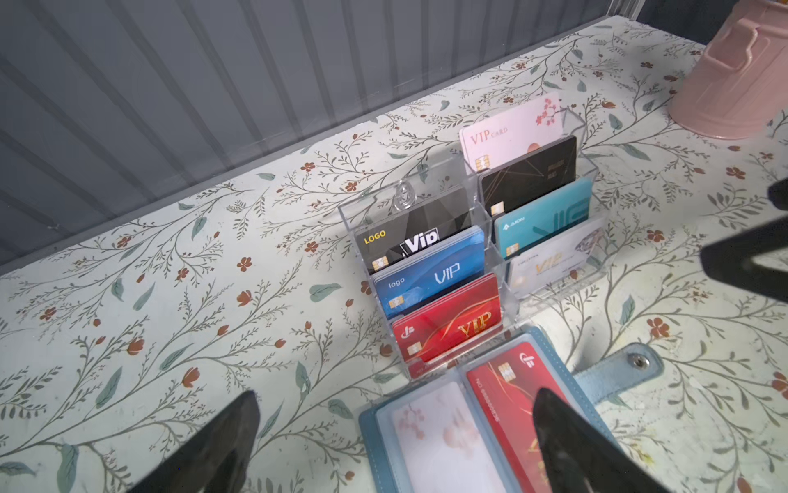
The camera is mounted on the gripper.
1. With y measured upward from the image's bottom edge, which of the pink VIP card @ (510,134) or the red credit card @ (466,312) comes first when sorting by y descending?
The pink VIP card.
2. Would a small rightward shift of the gripper, as seen by the wrist camera, take it away from or toward the red credit card @ (466,312)?
Toward.
